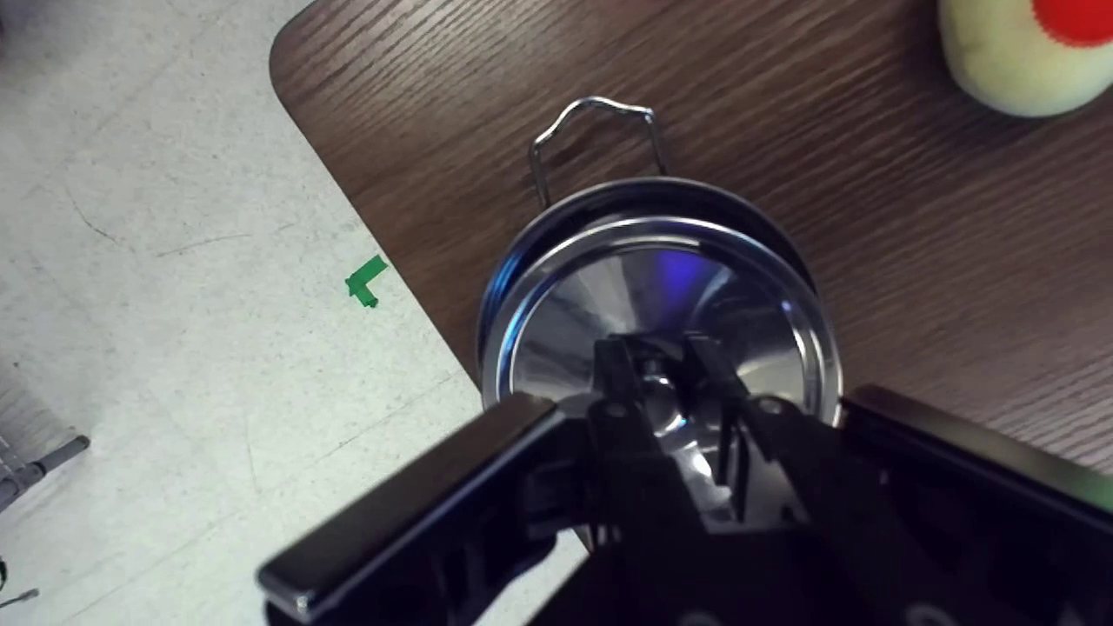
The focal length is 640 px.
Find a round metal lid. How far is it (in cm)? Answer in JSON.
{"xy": [655, 272], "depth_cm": 16.9}
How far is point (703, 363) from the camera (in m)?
0.15
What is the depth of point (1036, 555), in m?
0.10
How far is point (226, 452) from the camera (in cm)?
105.8
